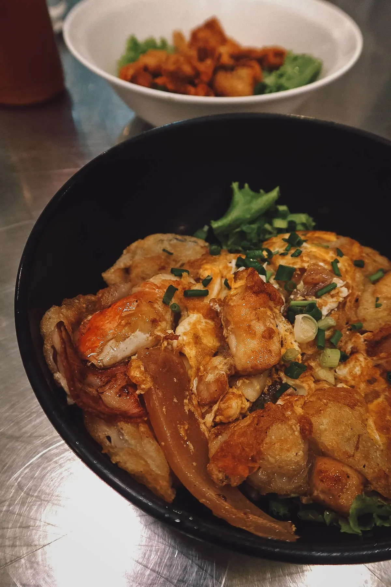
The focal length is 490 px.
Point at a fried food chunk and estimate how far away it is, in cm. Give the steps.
Position in the image: (252, 324)
Opposite edges: (250, 269), (254, 373)
Apparent size = sqrt((254 - 250)^2 + (373 - 269)^2) = 104 px
True size: about 3.8 cm
Depth = focal length * true size / apparent size = 490 * 3.8 / 104 = 17.9 cm
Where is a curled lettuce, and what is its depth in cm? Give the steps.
Position in the image: (255, 218)
Opposite edges: (197, 231), (309, 216)
Apparent size = sqrt((309 - 197)^2 + (231 - 216)^2) = 113 px
True size: about 5.5 cm
Depth = focal length * true size / apparent size = 490 * 5.5 / 113 = 23.8 cm
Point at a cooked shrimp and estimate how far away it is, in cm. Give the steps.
Position in the image: (129, 323)
Opposite edges: (83, 357), (186, 280)
Apparent size = sqrt((186 - 83)^2 + (357 - 280)^2) = 129 px
True size: about 4.8 cm
Depth = focal length * true size / apparent size = 490 * 4.8 / 129 = 18.2 cm
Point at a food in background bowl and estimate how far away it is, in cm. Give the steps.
Position in the image: (213, 65)
Opposite edges: (120, 60), (319, 70)
Apparent size = sqrt((319 - 120)^2 + (70 - 60)^2) = 199 px
True size: about 12.0 cm
Depth = focal length * true size / apparent size = 490 * 12.0 / 199 = 29.5 cm
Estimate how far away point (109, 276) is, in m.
0.215
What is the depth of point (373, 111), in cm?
36.7
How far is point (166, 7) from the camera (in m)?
0.328
